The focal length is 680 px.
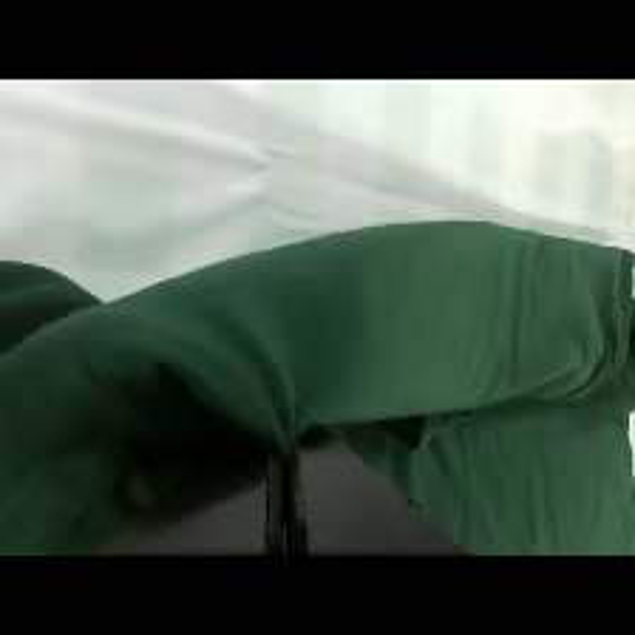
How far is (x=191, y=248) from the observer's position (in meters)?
0.279

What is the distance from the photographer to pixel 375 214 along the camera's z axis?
351 mm

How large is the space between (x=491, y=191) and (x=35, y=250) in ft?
0.939

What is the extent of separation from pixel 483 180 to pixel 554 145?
0.091 m

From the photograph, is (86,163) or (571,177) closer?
(86,163)

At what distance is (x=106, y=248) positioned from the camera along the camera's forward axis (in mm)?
254

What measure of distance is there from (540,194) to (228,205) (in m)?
0.260

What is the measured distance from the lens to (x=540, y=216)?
46.0cm

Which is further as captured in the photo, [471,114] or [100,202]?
[471,114]

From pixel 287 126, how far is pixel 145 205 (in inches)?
3.28

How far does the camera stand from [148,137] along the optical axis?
0.263 m

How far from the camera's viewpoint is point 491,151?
1.372 feet

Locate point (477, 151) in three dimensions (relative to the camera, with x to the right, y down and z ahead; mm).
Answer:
(109, -106, 408)

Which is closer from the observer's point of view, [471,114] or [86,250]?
[86,250]

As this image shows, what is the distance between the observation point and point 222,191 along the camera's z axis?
0.943 ft

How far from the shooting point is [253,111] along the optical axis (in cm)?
29.6

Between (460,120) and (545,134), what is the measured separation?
0.098m

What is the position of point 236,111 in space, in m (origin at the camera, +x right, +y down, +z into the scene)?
(-0.025, -0.092, 0.290)

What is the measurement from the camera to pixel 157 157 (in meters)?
0.266

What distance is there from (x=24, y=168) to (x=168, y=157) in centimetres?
5.8

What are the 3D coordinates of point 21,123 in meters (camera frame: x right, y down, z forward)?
(-0.093, -0.070, 0.231)
